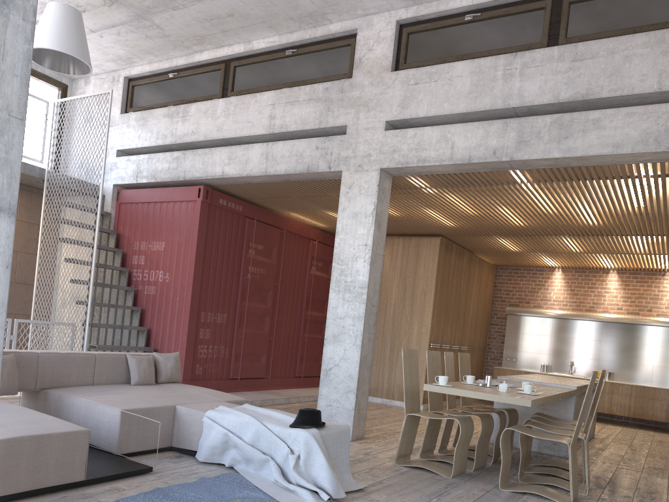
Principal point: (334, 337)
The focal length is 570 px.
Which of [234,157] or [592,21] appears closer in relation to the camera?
[592,21]

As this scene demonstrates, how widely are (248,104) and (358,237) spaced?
2671mm

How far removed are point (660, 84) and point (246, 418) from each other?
191 inches

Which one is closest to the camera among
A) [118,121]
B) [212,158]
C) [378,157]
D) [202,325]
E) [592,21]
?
[592,21]

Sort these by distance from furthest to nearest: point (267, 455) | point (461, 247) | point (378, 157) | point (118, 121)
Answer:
point (461, 247), point (118, 121), point (378, 157), point (267, 455)

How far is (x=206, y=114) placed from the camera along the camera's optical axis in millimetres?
8254

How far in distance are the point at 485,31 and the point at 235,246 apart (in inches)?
186

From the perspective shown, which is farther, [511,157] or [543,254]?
[543,254]

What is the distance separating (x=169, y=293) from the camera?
865 cm

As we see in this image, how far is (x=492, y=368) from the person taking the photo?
13.9 meters

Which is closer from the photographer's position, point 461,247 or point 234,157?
point 234,157

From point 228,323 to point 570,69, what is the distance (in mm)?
5868

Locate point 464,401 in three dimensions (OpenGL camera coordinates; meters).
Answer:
(1.62, -0.79, -7.15)

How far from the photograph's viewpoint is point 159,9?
7.31 meters

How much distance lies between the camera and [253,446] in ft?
15.8

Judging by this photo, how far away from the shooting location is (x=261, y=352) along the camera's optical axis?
9.92m

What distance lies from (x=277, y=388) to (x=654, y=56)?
7.41 m

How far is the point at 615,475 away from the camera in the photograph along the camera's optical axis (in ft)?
21.3

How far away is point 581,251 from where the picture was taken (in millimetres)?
10741

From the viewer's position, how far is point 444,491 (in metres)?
5.00

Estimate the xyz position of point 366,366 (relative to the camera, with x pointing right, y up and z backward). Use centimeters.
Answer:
(38, -35, -695)

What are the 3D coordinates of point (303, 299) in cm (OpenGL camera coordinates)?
(-59, 72, -1094)

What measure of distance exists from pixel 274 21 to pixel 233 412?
17.1 ft
